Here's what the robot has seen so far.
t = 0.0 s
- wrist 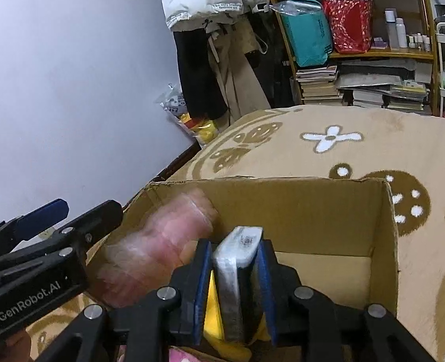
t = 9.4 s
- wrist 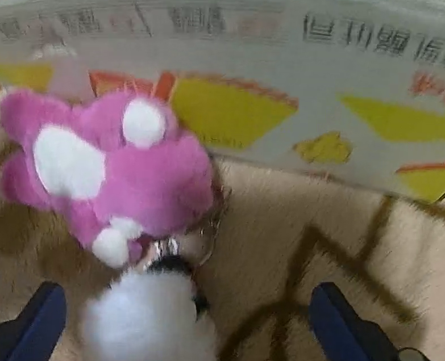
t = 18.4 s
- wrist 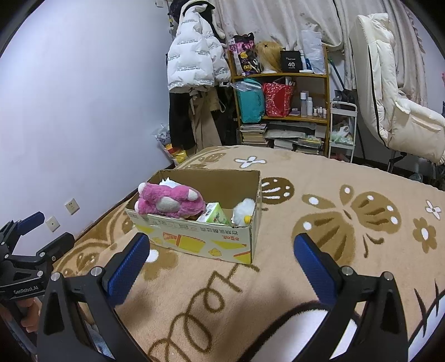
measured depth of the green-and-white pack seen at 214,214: 29.8 cm
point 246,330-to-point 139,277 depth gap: 9.4 cm
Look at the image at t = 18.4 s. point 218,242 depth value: 26.3 cm
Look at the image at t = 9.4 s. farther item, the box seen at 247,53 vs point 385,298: point 385,298
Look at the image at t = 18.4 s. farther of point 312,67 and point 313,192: point 312,67
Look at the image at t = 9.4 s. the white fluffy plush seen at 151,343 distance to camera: 10.5 cm
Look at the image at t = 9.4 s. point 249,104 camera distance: 12.6 cm
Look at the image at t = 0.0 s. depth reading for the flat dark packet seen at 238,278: 10.2 cm
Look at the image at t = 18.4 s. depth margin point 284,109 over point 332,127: 15.4 cm
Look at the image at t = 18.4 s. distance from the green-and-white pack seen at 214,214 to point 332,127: 106.3 cm
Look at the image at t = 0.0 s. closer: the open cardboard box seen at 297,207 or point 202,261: point 202,261
